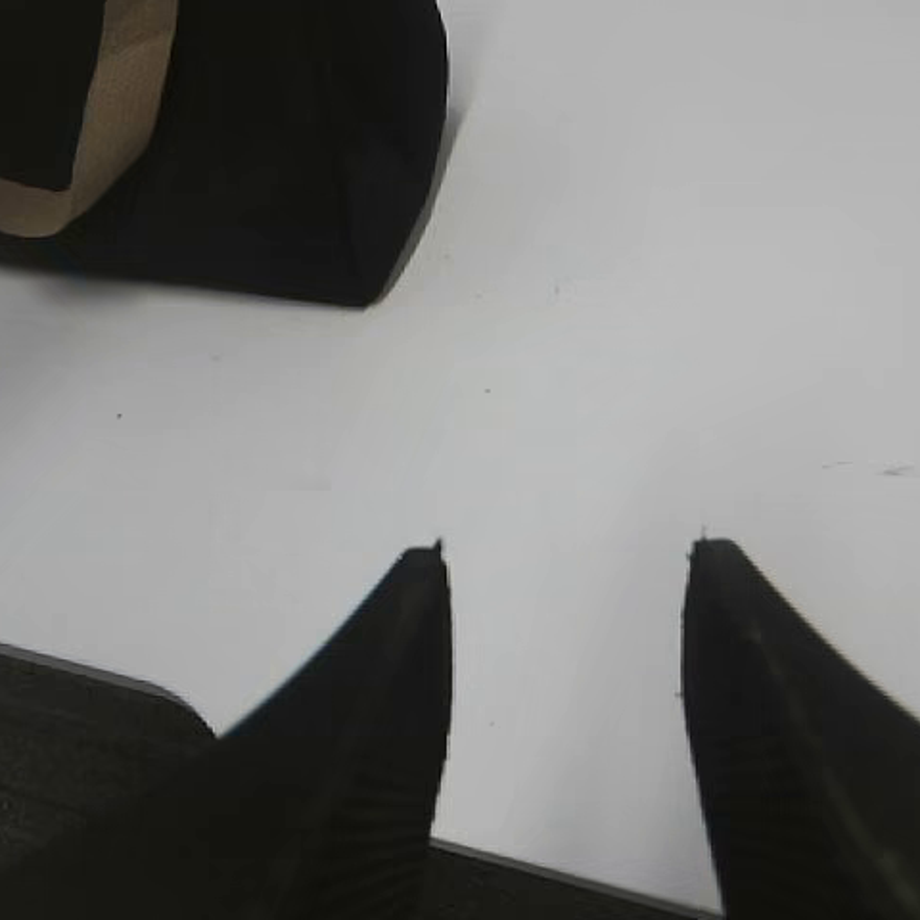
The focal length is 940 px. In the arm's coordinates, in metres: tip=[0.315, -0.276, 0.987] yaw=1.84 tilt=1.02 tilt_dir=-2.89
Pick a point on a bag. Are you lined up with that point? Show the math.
Bag: at (238, 144)
Where the gripper would land if lowered vertically: (543, 879)
Offset right in the image ≈ -0.121 m
Offset up in the image ≈ 0.252 m
Image right, in the arm's axes = (cos(yaw), sin(yaw)) = (cos(1.84), sin(1.84)) = (-0.266, 0.964)
Image up, in the arm's axes = (-sin(yaw), cos(yaw)) = (-0.964, -0.266)
Move = offset right × image right + offset up × image up = -0.121 × (-0.266, 0.964) + 0.252 × (-0.964, -0.266) = (-0.211, -0.184) m
Target = tip + move = (0.315, -0.276) + (-0.211, -0.184) = (0.104, -0.460) m
Length of the move = √((-0.211)² + (-0.184)²) = 0.280 m
Lined up (within 0.02 m)? 0.280 ≥ 0.02, so no
